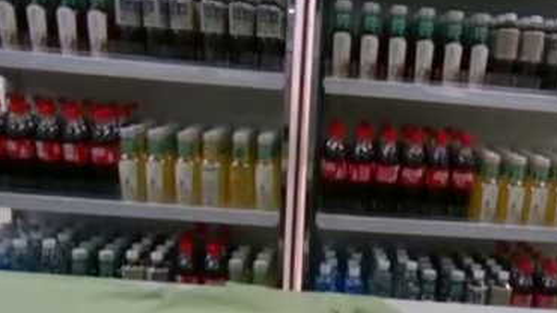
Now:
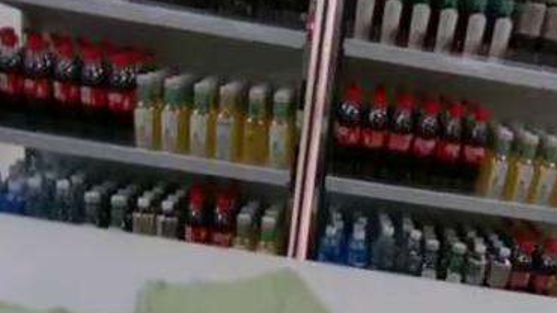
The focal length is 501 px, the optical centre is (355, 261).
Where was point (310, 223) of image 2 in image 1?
[304, 262]
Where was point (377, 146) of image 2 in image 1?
[365, 180]
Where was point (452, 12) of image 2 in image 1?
[428, 43]
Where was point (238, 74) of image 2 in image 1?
[221, 120]
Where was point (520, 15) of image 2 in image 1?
[495, 41]
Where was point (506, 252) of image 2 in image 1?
[505, 275]
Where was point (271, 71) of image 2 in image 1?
[254, 115]
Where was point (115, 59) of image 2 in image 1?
[97, 115]
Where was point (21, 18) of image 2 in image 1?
[4, 84]
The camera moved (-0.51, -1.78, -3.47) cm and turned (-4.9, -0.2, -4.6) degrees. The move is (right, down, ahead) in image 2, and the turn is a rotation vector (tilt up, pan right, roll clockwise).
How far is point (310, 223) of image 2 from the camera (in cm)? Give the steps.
Match in image 1: (304, 262)
Lens distortion: small
Without the rotation = (304, 262) rotated by (4.9, 0.2, 4.6) degrees = (307, 215)
Disparity in y = 215 - 223 = -8 px, too small to triangulate
Depth by eye ≈ 138.2 cm
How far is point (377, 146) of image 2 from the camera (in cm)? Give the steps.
Match in image 1: (365, 180)
Lens distortion: small
Without the rotation = (365, 180) rotated by (4.9, 0.2, 4.6) degrees = (375, 137)
Disparity in y = 137 - 146 = -9 px, too small to triangulate
Depth by eye ≈ 139.3 cm
